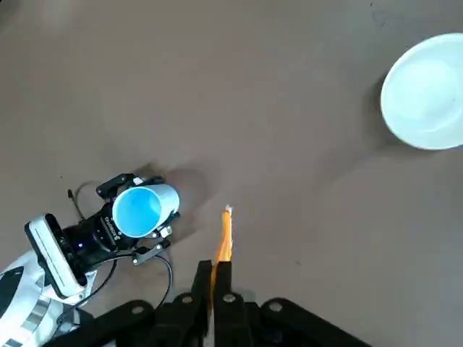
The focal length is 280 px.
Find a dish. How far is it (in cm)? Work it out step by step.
Position in the image: (427, 93)
Opposite edges: (421, 42), (421, 148)
Span in pixels = 148 - 42 = 106 px
True span ≈ 11.4 cm
Distance = focal length * true span / span in pixels = 280 * 11.4 / 106 = 30.1 cm
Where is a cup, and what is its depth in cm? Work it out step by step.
Position in the image: (137, 210)
Opposite edges: (117, 226), (171, 187)
Span in pixels = sqrt((171 - 117)^2 + (226 - 187)^2) = 67 px
True span ≈ 9.8 cm
Distance = focal length * true span / span in pixels = 280 * 9.8 / 67 = 41.0 cm
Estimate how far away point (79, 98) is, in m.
0.481
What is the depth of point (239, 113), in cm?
41.3
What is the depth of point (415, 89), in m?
0.334
